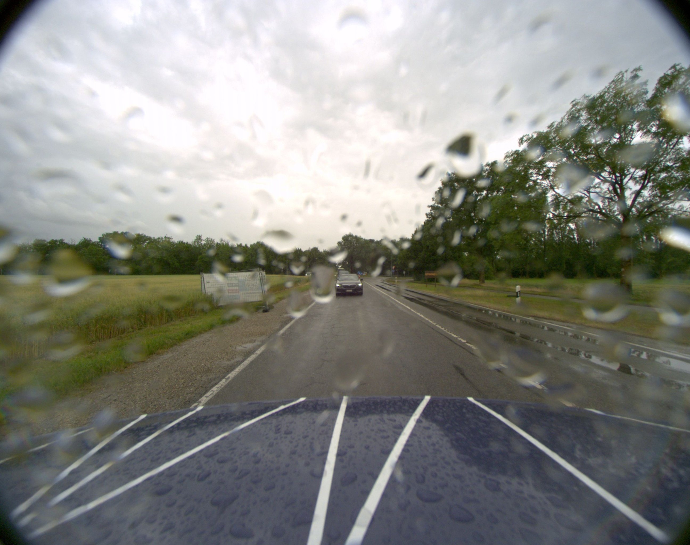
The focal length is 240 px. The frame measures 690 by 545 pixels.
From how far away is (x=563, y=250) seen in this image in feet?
254

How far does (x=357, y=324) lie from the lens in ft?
25.6

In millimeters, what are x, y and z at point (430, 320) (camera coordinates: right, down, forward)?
(2846, 1535, 8187)

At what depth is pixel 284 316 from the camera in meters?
10.2

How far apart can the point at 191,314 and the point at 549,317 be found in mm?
14660

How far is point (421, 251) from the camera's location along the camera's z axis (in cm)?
4067

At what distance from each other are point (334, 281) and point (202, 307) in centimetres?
2912

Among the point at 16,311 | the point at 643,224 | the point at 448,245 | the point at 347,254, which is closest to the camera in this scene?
the point at 16,311

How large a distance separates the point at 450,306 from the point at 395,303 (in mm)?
2739

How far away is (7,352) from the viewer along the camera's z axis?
5032 mm

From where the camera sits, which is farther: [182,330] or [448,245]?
[448,245]

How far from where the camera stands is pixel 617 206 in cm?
1448

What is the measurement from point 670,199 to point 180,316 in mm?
24791

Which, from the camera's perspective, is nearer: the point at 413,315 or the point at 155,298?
the point at 413,315

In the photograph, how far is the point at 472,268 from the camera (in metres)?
67.6

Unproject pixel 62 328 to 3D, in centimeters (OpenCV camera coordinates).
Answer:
(-695, 131, 593)

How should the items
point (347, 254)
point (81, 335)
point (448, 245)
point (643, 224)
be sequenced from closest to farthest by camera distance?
1. point (81, 335)
2. point (643, 224)
3. point (448, 245)
4. point (347, 254)

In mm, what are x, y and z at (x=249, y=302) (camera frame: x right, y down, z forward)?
(-5582, 1572, 13882)

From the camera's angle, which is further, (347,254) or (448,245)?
(347,254)

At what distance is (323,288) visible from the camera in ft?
84.8

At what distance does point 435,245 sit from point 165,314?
29094 millimetres

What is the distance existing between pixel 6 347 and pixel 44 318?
53.1 inches

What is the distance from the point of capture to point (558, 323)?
7.97 metres
